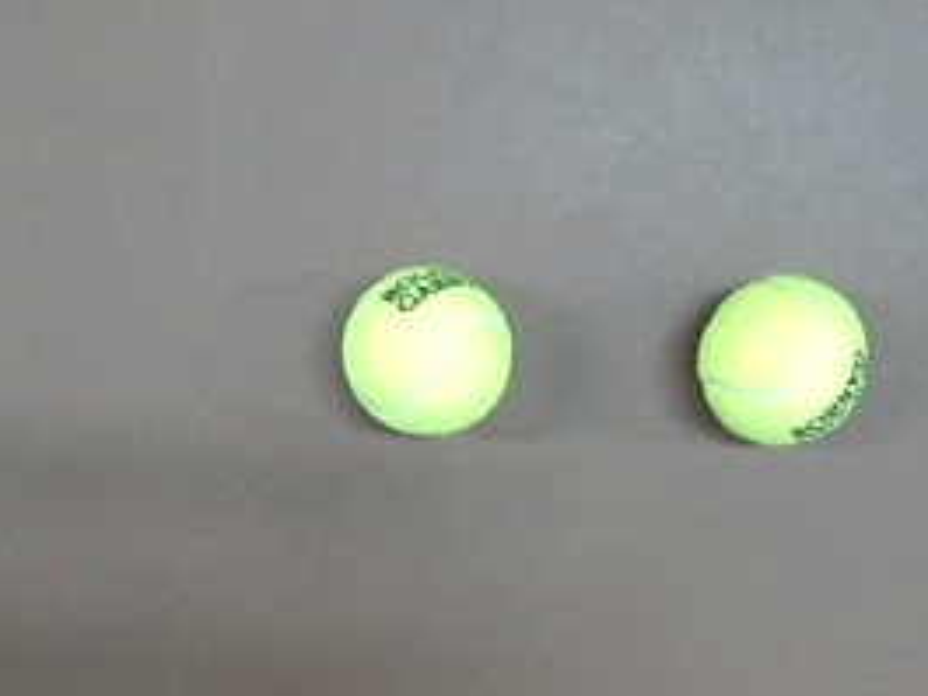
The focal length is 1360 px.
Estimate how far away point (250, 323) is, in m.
0.576
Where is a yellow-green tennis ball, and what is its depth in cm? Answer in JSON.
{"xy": [421, 337], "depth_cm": 51.7}
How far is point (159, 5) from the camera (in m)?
0.550
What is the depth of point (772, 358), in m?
0.523
